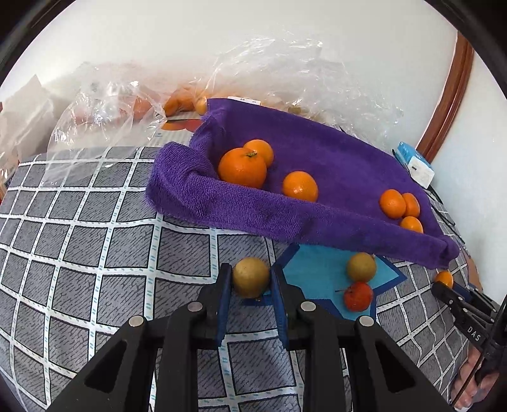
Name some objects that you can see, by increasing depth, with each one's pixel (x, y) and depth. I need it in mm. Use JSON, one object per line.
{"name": "red round fruit", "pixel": [359, 296], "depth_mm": 116}
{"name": "blue star mat", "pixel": [319, 271], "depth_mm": 142}
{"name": "purple towel", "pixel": [351, 175], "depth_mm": 249}
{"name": "clear plastic bag", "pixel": [293, 77], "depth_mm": 297}

